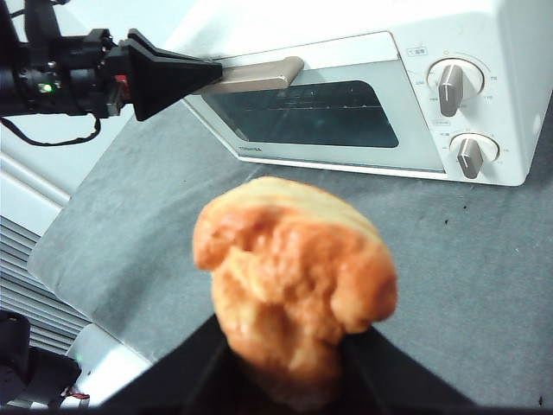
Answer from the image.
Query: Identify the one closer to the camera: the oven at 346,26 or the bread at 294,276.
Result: The bread.
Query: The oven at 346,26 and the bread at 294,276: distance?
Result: Around 24.3 centimetres.
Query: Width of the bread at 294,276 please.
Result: Around 4.1 centimetres.
